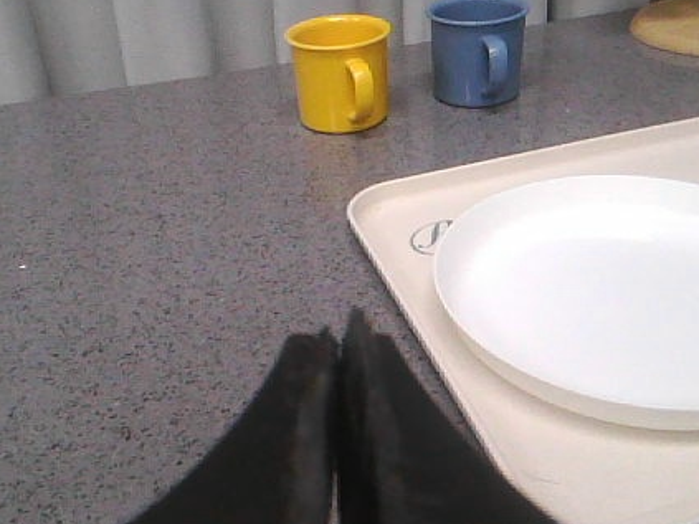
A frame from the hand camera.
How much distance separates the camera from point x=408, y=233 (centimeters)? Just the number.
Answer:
46.4
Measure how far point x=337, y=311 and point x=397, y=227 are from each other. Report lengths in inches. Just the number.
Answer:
3.3
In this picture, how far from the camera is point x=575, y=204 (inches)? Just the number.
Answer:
18.1
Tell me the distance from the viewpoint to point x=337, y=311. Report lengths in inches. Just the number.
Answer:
16.0
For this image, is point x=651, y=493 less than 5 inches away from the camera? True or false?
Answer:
false
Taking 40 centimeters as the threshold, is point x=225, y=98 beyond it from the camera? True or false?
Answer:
true
